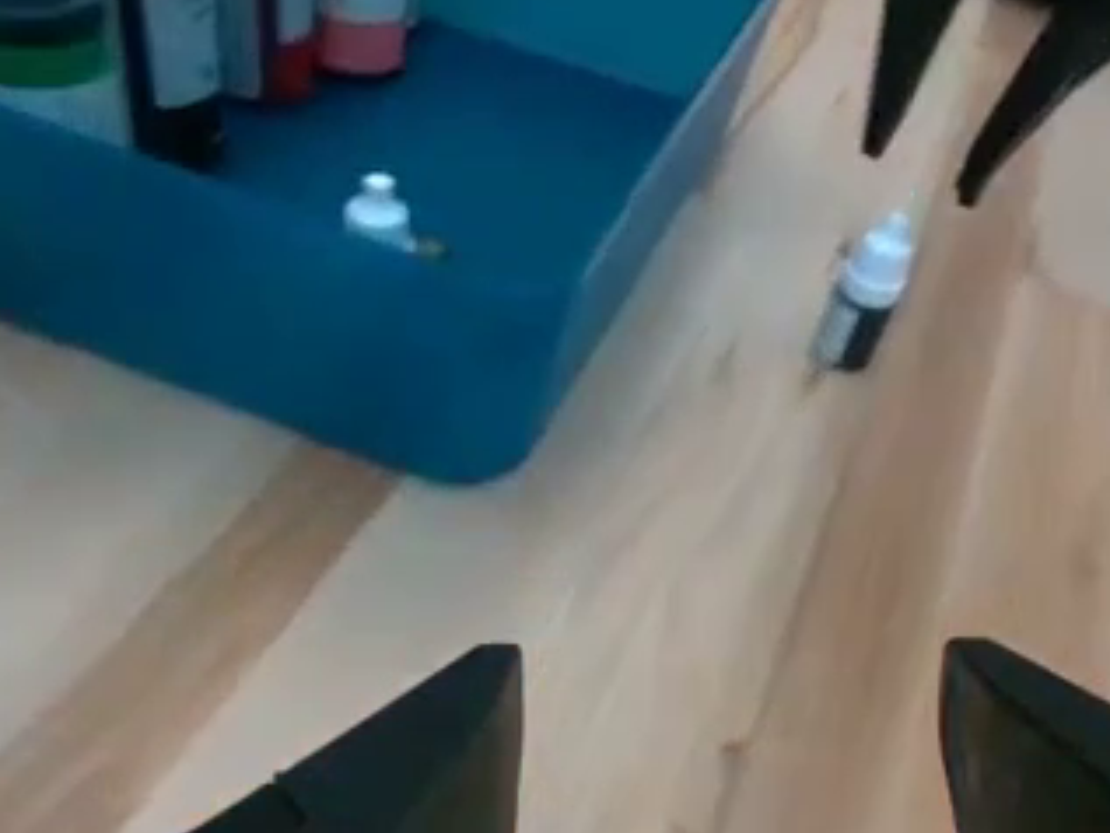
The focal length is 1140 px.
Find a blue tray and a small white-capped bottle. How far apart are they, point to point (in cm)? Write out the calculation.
Blue tray: at (540, 127), depth ≈ 41.0 cm
Small white-capped bottle: at (877, 274), depth ≈ 32.2 cm
Gap in the image plane ≈ 12.5 cm
Depth gap = 41.0 − 32.2 = 8.8 cm
Straight-line distance = √(gap in the image plane² + depth gap²) = √(12.5² + 8.8²) = 15.3 cm
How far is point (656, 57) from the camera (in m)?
0.433
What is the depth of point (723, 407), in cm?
32.1
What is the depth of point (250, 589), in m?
0.246
